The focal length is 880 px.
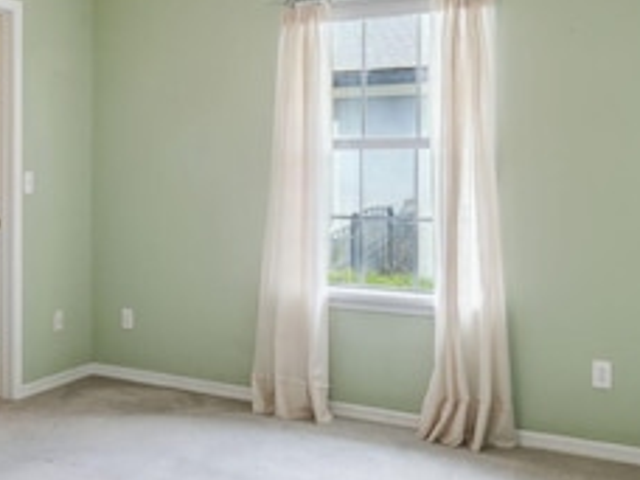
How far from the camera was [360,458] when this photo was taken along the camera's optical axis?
4048 mm

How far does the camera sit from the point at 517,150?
169 inches

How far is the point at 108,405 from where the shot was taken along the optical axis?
4611mm

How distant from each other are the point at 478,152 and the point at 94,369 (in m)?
2.60

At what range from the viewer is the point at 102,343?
5249 mm

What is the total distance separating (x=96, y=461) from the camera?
3759 millimetres

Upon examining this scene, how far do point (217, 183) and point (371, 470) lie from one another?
178 centimetres

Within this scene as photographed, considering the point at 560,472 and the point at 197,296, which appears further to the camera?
the point at 197,296

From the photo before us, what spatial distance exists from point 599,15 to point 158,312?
2756 mm

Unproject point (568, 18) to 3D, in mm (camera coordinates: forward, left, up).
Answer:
(4178, -1082, 1012)

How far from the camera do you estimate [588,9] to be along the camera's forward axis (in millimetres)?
4145

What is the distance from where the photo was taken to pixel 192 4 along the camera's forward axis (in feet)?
15.9

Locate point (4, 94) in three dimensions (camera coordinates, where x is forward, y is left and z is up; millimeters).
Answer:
(4503, 1718, 792)

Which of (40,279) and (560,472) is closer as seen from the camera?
(560,472)

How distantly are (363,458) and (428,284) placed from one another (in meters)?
0.98

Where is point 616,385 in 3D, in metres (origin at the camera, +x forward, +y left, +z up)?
(4.25, -1.24, -0.62)

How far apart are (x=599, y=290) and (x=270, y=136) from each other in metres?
1.73

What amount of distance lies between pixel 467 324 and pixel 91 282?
2234mm

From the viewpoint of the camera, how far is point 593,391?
4.28m

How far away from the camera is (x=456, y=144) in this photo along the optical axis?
4.25m
